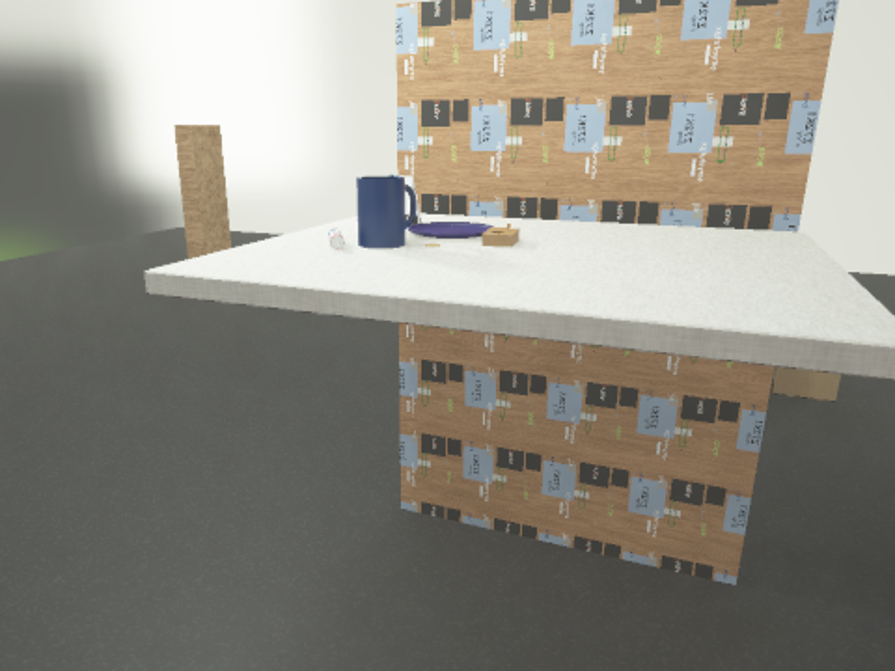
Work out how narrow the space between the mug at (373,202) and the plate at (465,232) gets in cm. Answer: 2.5
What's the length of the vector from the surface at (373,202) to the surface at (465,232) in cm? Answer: 21.1
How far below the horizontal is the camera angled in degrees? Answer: 18
